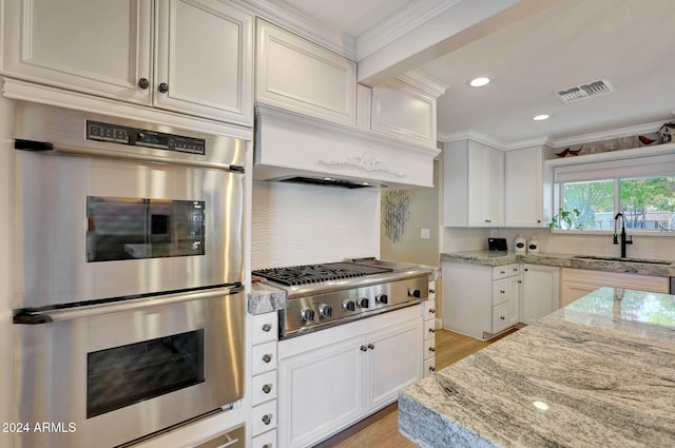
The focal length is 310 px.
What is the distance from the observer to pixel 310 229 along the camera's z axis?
2.25m

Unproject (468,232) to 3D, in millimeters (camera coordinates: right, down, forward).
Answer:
(1713, 110, 4102)

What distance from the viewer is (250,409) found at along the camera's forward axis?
1458 millimetres

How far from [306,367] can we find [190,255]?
32.8 inches

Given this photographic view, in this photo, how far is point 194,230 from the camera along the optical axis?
4.30ft

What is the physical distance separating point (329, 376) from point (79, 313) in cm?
119

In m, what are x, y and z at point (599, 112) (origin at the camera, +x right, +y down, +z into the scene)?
(2.47, -1.05, 2.96)

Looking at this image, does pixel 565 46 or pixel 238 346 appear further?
pixel 565 46

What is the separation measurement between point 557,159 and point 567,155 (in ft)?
0.69

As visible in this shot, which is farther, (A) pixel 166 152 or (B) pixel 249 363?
(B) pixel 249 363

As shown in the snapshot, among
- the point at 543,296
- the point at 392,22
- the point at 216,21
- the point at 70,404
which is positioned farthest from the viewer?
the point at 543,296

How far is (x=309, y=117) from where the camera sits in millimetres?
1647

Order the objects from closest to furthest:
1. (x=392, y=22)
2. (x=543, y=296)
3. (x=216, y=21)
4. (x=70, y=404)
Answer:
(x=70, y=404)
(x=216, y=21)
(x=392, y=22)
(x=543, y=296)

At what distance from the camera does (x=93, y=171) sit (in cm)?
109

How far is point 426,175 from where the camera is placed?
7.80 feet

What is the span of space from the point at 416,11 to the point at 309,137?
32.7 inches

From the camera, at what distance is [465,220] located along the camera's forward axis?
3.60 metres

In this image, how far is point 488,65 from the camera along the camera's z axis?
6.97ft

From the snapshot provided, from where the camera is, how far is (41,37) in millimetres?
1014

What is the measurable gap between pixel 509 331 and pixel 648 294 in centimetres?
222

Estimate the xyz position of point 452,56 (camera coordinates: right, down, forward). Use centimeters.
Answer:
(74, -107, 201)

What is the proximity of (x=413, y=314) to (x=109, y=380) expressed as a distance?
5.61 feet
